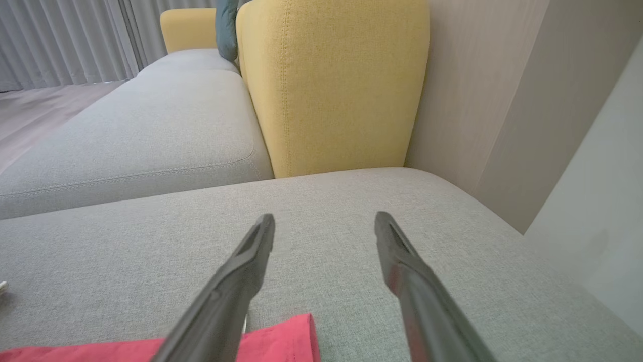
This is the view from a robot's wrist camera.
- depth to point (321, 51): 42 cm
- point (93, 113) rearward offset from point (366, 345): 52 cm
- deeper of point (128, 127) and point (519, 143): point (128, 127)
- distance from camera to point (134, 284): 21 cm
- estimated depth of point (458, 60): 46 cm
